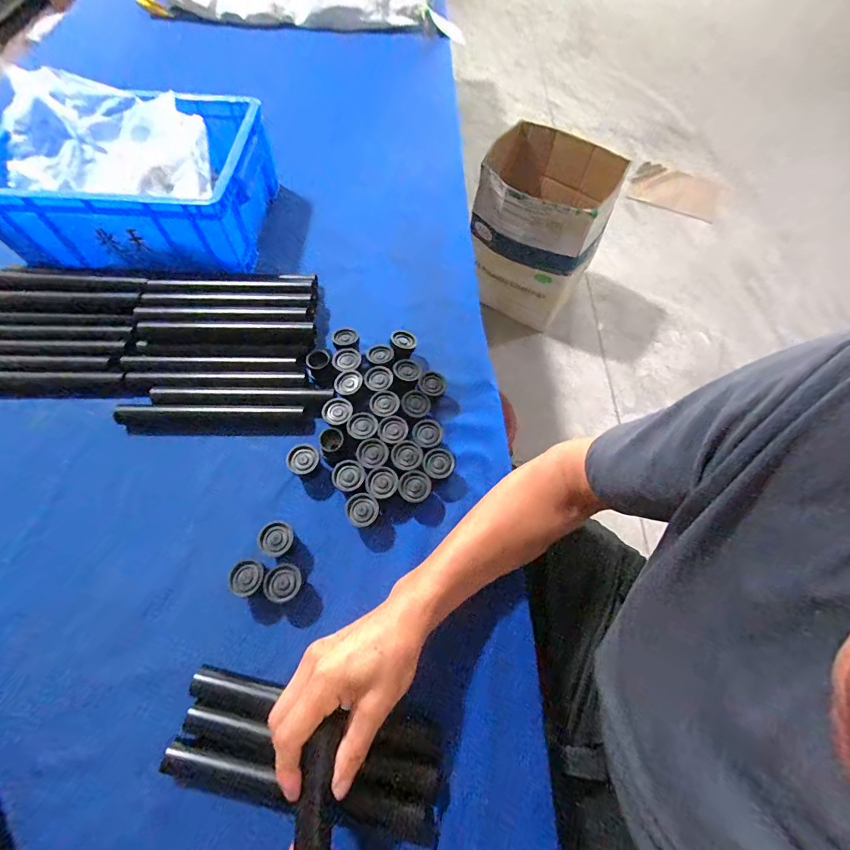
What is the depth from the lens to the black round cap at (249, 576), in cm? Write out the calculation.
Edge pixels: (247, 559), (247, 598)
Actual size across the line of sight ≈ 3.9 cm
Size in pixels = 598 - 559 = 39 px
Focal length ≈ 380 px
Depth = focal length * actual size / size in pixels = 380 * 3.9 / 39 = 38.0 cm
